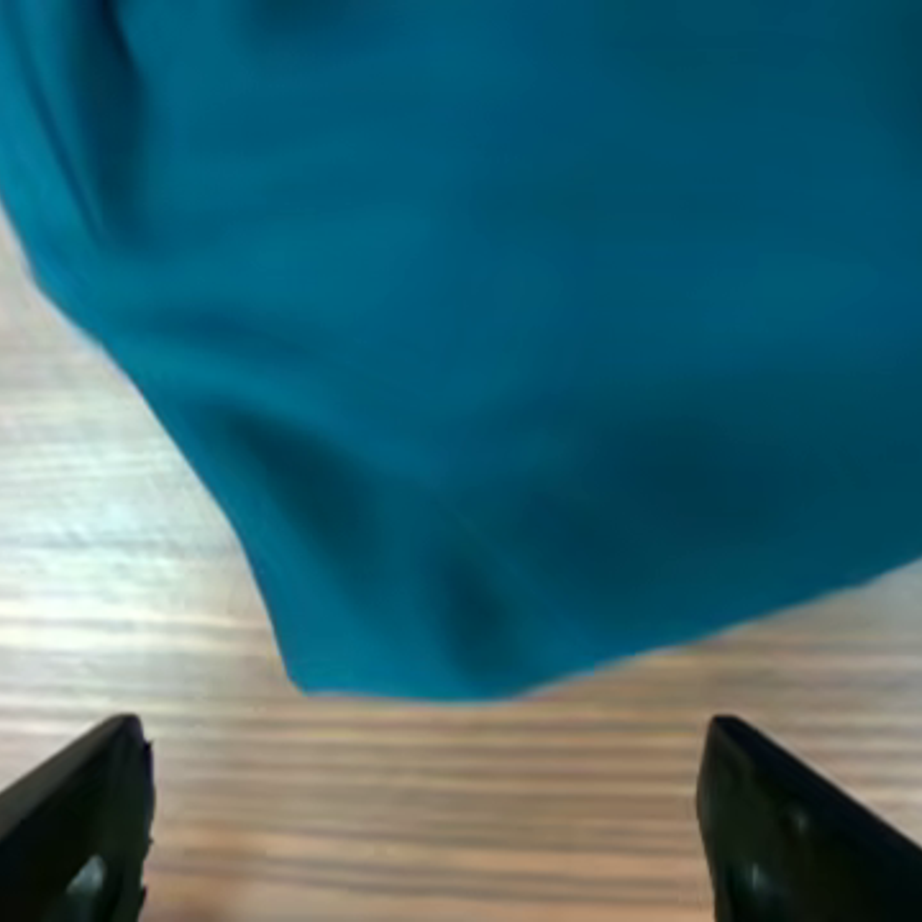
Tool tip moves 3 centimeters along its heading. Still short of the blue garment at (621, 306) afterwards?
yes
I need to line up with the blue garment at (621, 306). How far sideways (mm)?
right 35
